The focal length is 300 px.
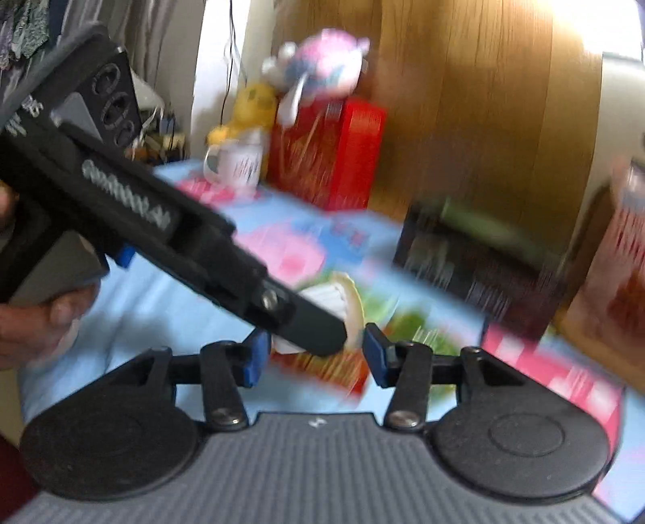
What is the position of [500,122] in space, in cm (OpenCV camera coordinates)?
(27.5, -20.3, 35.4)

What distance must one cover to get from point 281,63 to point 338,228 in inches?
14.43

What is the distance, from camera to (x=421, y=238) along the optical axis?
0.318 metres

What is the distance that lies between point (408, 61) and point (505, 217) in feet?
1.044

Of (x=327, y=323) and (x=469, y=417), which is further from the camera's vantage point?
(x=327, y=323)

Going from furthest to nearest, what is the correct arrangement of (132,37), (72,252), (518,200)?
(132,37)
(518,200)
(72,252)

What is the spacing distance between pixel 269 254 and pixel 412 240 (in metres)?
0.162

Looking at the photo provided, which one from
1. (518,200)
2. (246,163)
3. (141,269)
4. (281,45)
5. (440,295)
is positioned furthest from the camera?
(281,45)

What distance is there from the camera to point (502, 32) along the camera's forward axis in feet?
0.974

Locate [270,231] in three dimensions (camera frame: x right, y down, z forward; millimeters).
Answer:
(-60, -35, 391)

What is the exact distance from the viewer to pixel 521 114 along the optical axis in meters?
0.324

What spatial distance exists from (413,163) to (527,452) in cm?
51.3

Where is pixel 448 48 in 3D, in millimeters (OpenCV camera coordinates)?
(220, -347, 371)

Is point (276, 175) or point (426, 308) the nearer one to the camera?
point (426, 308)

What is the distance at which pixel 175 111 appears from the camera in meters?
0.774

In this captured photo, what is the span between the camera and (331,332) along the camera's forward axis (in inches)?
4.17

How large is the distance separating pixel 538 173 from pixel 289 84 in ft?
1.434

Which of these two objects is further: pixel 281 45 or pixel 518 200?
pixel 281 45

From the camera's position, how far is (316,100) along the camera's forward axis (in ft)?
1.487

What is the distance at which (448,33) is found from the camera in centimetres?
36.1

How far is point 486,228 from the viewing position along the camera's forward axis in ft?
1.195

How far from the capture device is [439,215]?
29.7cm

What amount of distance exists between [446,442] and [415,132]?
51.3cm
